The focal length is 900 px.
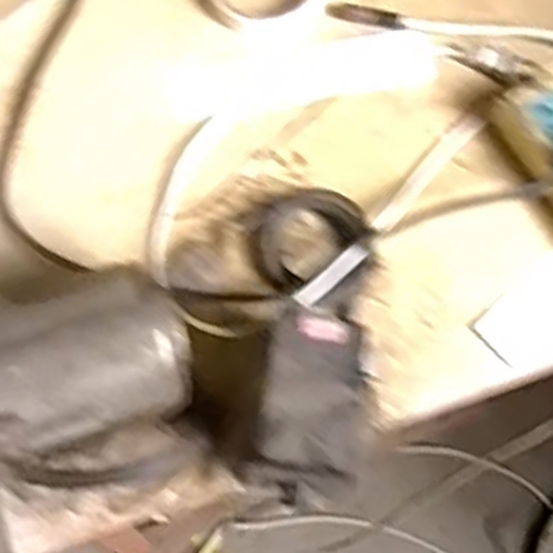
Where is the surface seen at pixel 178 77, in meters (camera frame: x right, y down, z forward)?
(-0.070, -0.144, 0.637)

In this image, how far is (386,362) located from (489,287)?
3.23 inches

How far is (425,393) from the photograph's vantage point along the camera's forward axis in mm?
594

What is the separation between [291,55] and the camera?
0.649 metres

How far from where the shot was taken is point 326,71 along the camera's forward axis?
0.650m

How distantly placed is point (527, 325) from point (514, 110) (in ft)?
0.474

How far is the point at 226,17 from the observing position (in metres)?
0.647

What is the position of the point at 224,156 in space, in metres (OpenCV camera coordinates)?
(-0.036, -0.084, 0.625)

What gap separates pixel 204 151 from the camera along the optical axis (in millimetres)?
623

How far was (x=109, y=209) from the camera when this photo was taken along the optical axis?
608 mm

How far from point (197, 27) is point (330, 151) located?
0.135 metres

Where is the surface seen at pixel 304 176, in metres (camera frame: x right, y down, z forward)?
(0.019, -0.070, 0.627)

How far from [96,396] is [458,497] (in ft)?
2.843

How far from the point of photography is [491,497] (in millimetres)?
1278

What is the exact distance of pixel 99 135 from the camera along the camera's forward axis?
625 mm

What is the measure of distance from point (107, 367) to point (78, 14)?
0.291 m

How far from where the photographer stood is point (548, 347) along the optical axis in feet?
1.964
